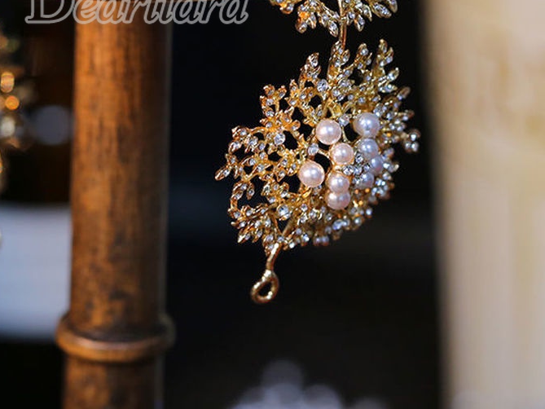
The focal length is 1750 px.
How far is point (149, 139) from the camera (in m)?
0.503
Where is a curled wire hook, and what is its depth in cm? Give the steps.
Location: (267, 280)
Edges: (260, 304), (278, 244)
Apparent size = √((278 - 260)² + (304 - 244)²) = 63 px
Real size ≈ 1.6 cm
Depth = focal length × real size / apparent size = 1750 × 1.6 / 63 = 44.4 cm
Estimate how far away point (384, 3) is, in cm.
46.0
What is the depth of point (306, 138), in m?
0.460
